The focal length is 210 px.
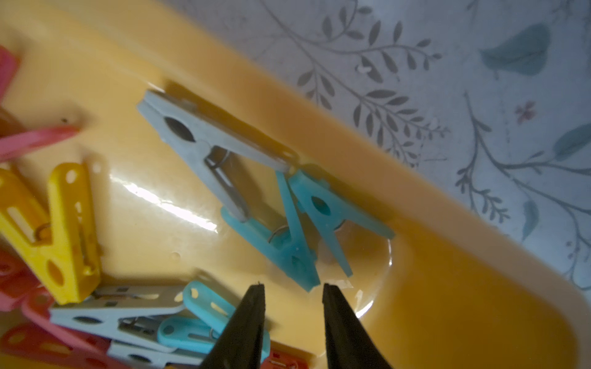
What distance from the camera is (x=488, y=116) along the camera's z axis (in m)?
0.100

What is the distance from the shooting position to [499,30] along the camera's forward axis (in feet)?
0.291

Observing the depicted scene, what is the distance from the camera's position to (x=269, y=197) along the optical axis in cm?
9.5

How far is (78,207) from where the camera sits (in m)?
0.083

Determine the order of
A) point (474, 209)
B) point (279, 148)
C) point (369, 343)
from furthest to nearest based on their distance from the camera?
point (474, 209) → point (279, 148) → point (369, 343)

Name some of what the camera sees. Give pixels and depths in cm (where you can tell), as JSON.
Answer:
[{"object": "storage box", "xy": [320, 127]}, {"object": "grey clothespin", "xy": [198, 140], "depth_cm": 7.4}, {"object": "teal clothespin", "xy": [287, 252], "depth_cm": 9.2}]

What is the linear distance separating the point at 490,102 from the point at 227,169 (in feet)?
0.413

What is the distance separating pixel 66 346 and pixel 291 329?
109 mm

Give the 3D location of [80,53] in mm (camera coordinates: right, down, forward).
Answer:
(-75, -41, 72)

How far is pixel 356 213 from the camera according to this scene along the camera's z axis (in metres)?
0.092

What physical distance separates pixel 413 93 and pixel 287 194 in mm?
70

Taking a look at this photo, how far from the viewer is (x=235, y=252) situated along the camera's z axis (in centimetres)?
10.2

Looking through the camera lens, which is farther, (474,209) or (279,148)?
(474,209)

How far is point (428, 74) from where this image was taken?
0.299ft

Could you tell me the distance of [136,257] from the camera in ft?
0.320

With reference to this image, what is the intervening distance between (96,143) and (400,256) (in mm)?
149

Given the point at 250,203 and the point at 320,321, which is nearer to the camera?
the point at 250,203

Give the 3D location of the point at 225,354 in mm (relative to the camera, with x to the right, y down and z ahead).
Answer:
(-20, 47, 60)
